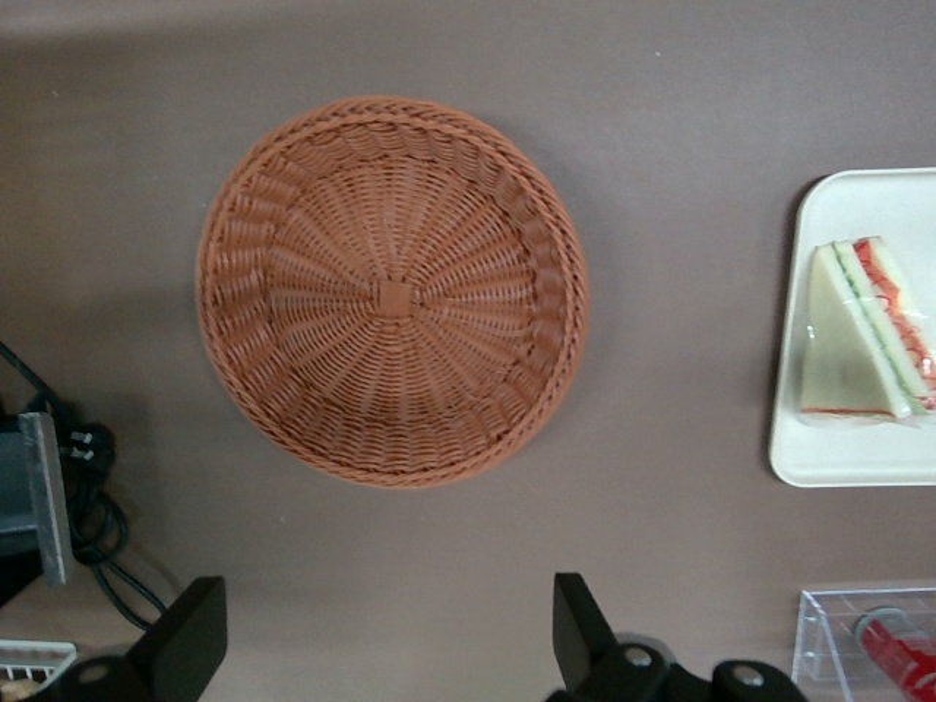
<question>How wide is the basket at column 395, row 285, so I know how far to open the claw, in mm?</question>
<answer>288 mm</answer>
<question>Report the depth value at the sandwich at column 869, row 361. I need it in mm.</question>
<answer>399 mm</answer>
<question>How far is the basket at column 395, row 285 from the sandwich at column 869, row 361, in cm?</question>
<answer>35.3 cm</answer>
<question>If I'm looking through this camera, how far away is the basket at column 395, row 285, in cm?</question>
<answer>45.7 cm</answer>
